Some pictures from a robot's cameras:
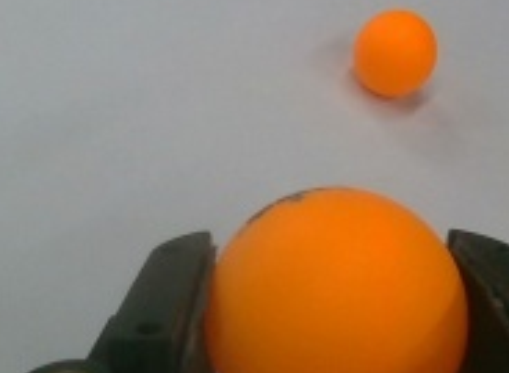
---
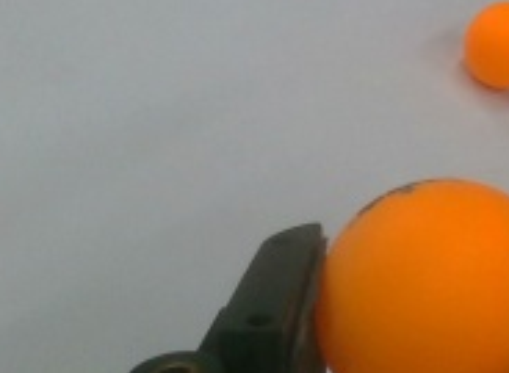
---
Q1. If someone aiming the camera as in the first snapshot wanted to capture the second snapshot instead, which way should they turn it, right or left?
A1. Left.

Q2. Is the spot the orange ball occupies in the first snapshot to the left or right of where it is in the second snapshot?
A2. Left.

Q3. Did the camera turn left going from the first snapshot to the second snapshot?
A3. Yes.

